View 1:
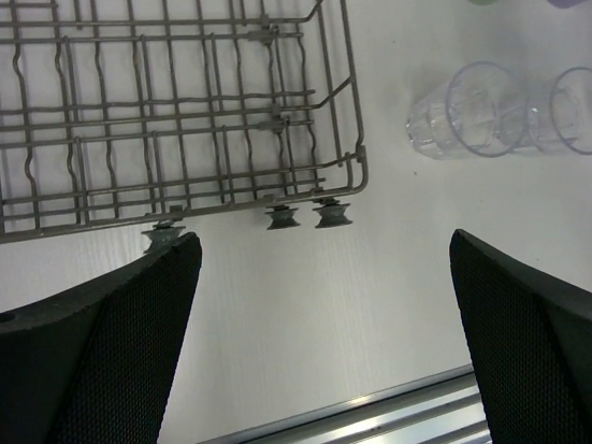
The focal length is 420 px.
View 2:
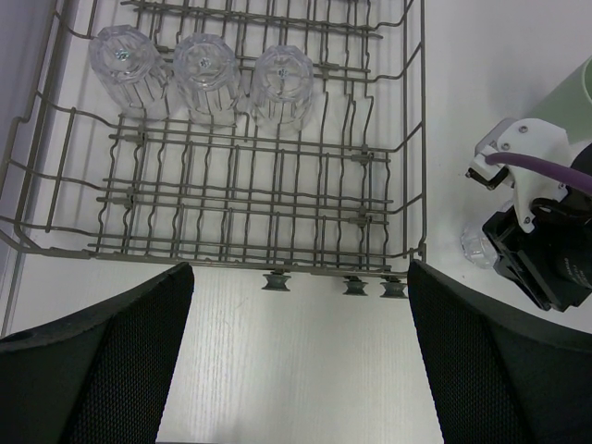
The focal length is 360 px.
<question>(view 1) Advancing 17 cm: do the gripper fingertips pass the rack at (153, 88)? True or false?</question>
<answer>False</answer>
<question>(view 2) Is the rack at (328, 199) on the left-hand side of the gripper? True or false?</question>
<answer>False</answer>
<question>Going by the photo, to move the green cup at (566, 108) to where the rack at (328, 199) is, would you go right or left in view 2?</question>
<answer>Left</answer>
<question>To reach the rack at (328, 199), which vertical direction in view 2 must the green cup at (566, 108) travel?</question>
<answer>Down</answer>
